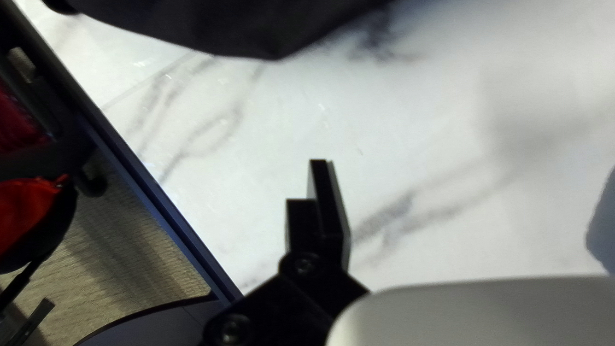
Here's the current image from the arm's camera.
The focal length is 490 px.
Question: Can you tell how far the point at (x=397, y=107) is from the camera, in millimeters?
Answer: Estimated at 248mm.

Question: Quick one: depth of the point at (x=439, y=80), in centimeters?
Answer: I'd estimate 23.6cm.

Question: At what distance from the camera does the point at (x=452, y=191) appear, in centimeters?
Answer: It's about 26.8cm away.

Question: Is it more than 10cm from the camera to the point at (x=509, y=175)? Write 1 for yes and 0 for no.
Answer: 1

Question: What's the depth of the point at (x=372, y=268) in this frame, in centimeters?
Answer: 30.8cm or so.

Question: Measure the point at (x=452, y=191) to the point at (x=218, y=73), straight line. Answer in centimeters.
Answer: My estimate is 14.0cm.

